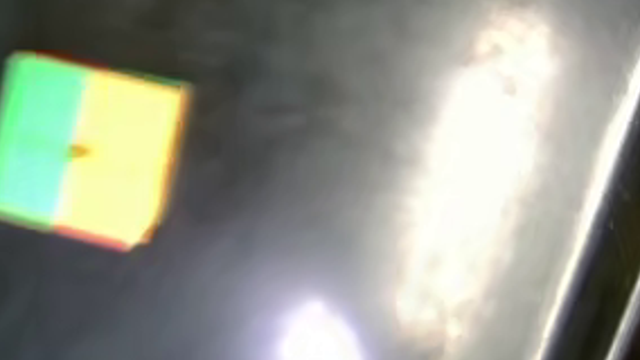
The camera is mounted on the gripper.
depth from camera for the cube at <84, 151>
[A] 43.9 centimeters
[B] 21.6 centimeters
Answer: [B]
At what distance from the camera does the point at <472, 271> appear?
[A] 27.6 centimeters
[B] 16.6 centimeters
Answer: [A]
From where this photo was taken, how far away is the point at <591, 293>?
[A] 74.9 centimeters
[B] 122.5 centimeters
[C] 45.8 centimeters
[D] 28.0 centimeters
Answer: [D]
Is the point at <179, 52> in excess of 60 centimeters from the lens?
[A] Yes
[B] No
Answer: [B]
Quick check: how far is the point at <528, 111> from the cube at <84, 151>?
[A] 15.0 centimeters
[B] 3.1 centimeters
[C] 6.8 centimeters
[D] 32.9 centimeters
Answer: [A]
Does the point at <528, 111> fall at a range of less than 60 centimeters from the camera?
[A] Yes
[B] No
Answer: [A]
